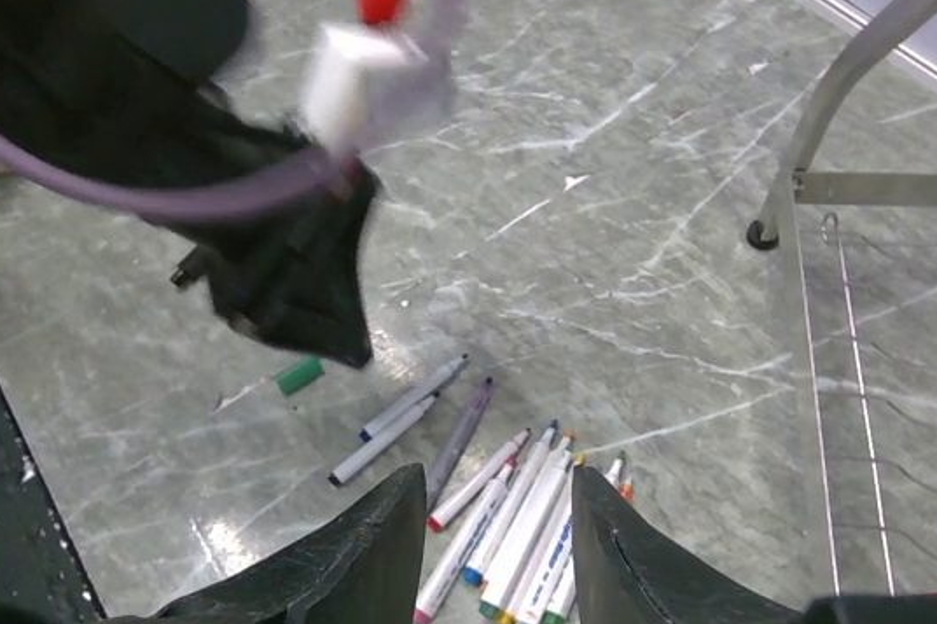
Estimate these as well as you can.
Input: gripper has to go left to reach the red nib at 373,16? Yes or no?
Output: yes
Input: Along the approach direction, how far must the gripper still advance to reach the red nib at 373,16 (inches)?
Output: 9.4 inches
